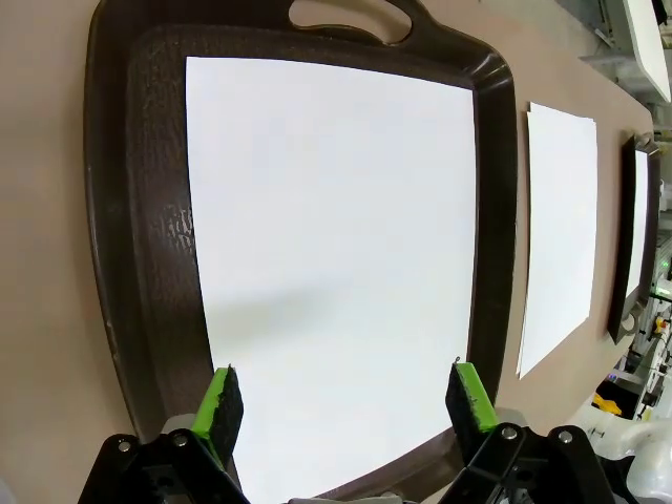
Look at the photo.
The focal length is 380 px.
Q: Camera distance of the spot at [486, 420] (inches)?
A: 4.0 in
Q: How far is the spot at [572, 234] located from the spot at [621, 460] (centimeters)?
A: 75.5 cm
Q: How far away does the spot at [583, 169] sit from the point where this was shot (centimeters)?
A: 40.7 cm
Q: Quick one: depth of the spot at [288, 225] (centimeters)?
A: 20.5 cm
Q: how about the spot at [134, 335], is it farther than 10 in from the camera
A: no
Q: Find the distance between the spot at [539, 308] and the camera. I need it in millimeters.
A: 387 mm
